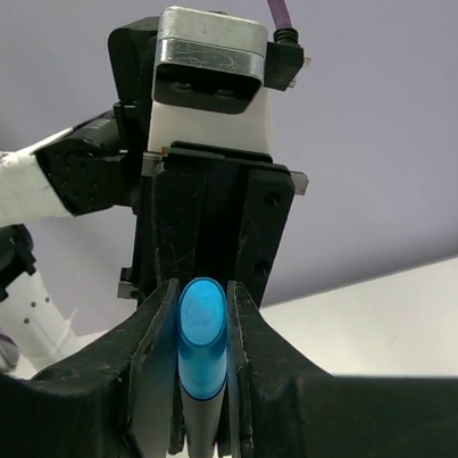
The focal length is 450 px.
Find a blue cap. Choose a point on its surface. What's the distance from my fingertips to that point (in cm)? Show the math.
Where the fingertips would meet: pixel (201, 293), depth ~ 14.9 cm
Blue cap: pixel (202, 304), depth ~ 13.0 cm
Ahead = object depth - fingertip depth = 13.0 - 14.9 = -1.9 cm
Right of the fingertips ~ 0.1 cm
Down from the fingertips ~ 0.1 cm
Total distance = sqrt(ahead**2 + right**2 + down**2) = sqrt((-1.9)**2 + 0.1**2 + 0.1**2) = 1.9 cm
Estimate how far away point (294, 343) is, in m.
0.754
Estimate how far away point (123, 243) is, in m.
0.824
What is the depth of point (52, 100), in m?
0.677
